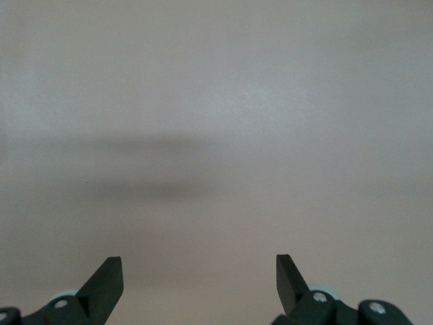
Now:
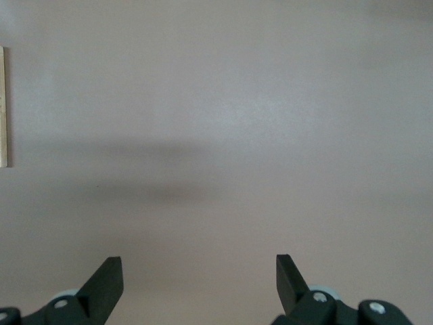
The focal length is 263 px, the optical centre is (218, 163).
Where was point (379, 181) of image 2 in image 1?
[376, 169]
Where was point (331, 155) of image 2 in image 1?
[326, 143]
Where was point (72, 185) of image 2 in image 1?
[60, 182]
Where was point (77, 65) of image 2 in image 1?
[59, 57]
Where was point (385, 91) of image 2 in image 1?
[380, 74]
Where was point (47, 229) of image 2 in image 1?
[37, 228]
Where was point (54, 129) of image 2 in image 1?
[39, 125]
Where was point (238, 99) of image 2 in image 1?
[227, 88]
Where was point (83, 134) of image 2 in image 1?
[69, 129]
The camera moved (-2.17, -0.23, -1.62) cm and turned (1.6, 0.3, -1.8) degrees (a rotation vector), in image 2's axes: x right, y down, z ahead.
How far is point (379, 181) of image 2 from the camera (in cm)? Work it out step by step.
Same point in image 1: (376, 169)
Lens distortion: small
Corrected for the turn = (376, 169) rotated by (-1.6, -0.3, 1.8) degrees = (374, 181)
Shift in x = 374 - 379 = -5 px, too small to triangulate
Estimated depth ≈ 57.0 cm
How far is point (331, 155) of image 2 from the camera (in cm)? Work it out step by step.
Same point in image 1: (326, 143)
Lens distortion: small
Corrected for the turn = (326, 143) rotated by (-1.6, -0.3, 1.8) degrees = (325, 154)
Shift in x = 325 - 331 = -6 px, too small to triangulate
Estimated depth ≈ 56.0 cm
